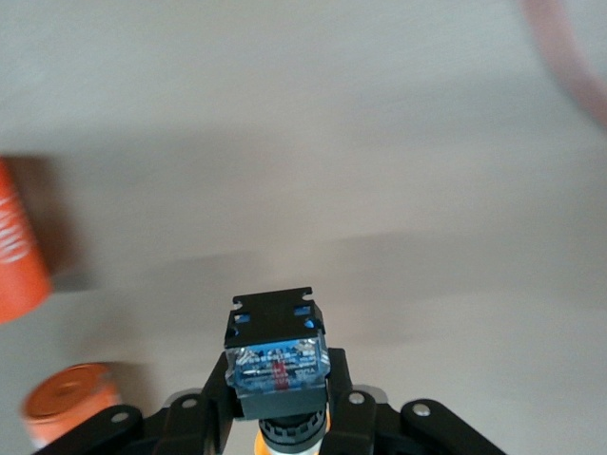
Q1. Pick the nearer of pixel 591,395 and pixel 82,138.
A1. pixel 82,138

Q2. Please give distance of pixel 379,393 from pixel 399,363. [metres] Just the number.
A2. 0.025

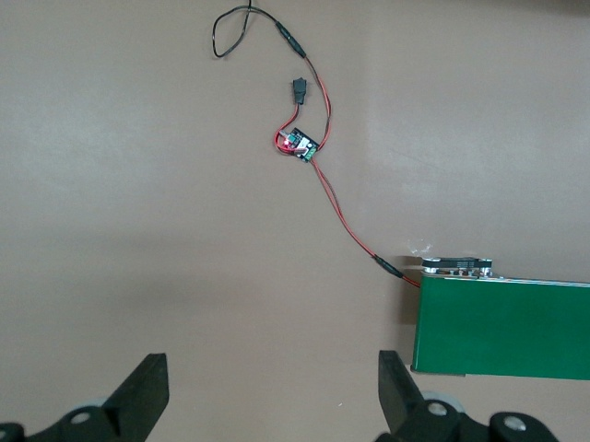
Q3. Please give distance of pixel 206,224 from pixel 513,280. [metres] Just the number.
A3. 0.489

